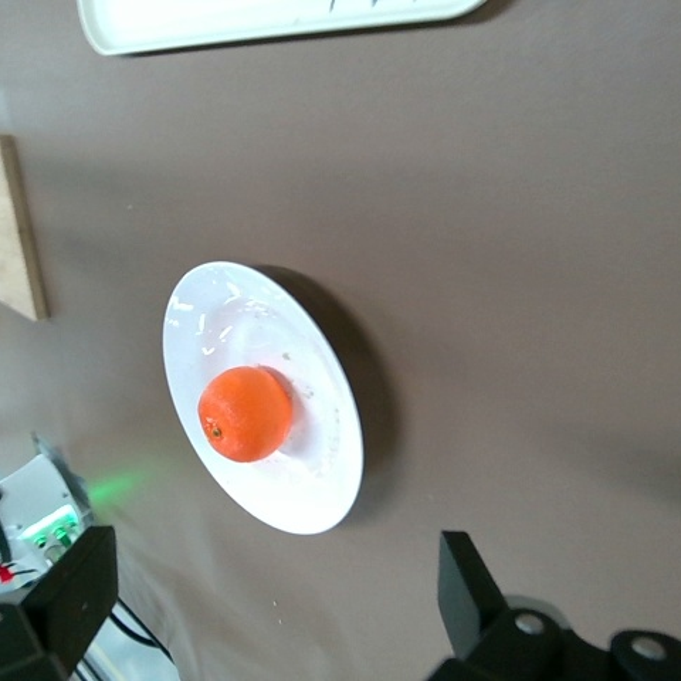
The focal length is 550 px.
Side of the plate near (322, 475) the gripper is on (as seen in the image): left
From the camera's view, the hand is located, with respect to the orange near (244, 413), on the right.
